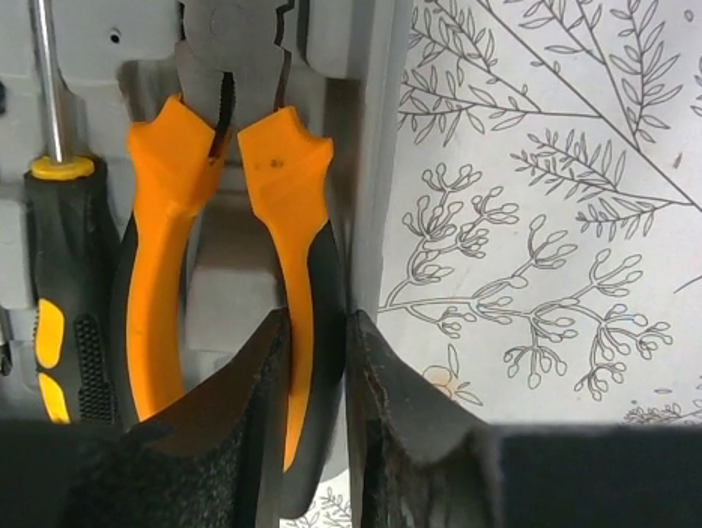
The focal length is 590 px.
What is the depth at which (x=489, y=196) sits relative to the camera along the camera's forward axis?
0.167m

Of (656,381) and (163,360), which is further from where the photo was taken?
(656,381)

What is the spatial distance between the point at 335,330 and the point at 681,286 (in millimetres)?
114

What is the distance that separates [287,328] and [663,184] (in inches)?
4.51

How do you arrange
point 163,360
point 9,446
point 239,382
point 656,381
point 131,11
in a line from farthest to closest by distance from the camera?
1. point 656,381
2. point 163,360
3. point 131,11
4. point 239,382
5. point 9,446

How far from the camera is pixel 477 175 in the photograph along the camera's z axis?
164 millimetres

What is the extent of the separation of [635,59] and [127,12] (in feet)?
0.411

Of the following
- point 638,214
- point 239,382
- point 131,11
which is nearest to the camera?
point 239,382

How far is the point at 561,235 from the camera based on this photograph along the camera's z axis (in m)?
0.174

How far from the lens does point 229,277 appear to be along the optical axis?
0.146 m

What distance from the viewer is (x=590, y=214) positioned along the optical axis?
17.2 centimetres

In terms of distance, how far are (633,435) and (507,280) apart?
149 mm

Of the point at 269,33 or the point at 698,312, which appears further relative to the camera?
the point at 698,312

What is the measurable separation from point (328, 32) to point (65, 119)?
0.214 feet

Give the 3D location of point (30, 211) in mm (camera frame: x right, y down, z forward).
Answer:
(-80, -13, 142)

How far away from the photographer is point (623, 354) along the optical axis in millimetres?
194

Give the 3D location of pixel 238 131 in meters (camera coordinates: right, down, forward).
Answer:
(-0.026, -0.031, 0.135)

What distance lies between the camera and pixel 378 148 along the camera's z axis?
0.441ft

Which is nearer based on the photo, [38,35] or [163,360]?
[38,35]

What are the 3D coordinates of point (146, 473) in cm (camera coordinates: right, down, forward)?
(-1.3, 1.4, 3.8)

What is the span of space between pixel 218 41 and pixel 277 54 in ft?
0.042

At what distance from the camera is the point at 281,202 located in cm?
13.1

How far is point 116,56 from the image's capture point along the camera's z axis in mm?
127
